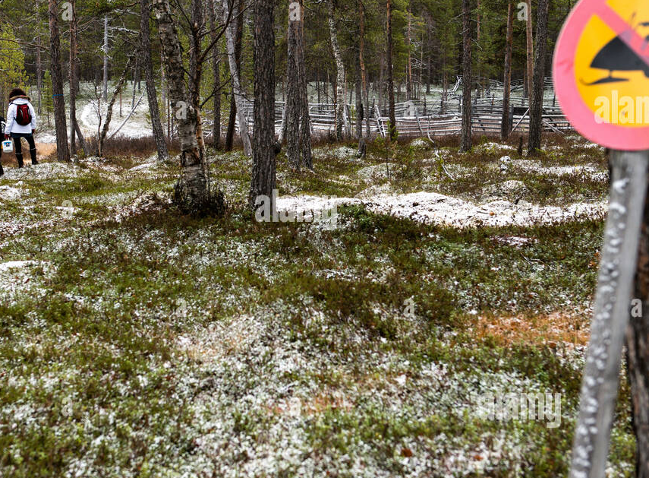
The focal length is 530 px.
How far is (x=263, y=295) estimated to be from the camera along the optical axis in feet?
23.9

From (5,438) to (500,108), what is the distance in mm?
59763

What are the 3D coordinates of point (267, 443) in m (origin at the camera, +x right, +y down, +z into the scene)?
(-0.49, 1.73, 4.43)

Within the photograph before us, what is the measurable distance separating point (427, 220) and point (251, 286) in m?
5.03

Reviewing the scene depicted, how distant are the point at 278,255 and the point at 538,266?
4235 millimetres

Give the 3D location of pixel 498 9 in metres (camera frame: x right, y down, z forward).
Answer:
(14.28, -18.95, 44.68)

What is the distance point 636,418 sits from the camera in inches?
99.8

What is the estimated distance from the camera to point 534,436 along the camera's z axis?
448 cm

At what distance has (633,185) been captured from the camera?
7.04 ft

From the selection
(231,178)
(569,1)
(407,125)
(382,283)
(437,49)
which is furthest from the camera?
(437,49)

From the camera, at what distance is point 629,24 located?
86.6 inches

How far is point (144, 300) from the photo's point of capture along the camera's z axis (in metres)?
7.32

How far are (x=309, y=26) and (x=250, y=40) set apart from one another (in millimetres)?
8984

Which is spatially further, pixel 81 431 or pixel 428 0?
pixel 428 0

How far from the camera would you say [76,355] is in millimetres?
5719

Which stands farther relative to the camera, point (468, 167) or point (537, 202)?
point (468, 167)

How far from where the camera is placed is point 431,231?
10.3 metres

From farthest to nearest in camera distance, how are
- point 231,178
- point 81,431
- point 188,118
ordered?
point 231,178
point 188,118
point 81,431

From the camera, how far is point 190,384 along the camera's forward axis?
5293 millimetres

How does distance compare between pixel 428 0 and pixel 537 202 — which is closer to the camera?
pixel 537 202

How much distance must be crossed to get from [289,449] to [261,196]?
7646 mm

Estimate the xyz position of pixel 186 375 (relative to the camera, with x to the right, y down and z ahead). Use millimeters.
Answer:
(-1463, 1433, 5465)

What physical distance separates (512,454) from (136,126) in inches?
2409
